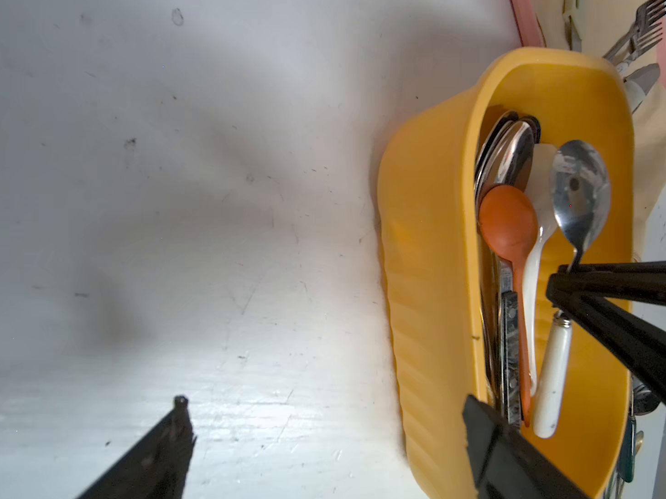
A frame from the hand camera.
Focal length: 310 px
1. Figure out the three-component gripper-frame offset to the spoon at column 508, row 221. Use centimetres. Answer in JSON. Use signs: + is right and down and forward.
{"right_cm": 11.2, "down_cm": -1.4, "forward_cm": 11.3}
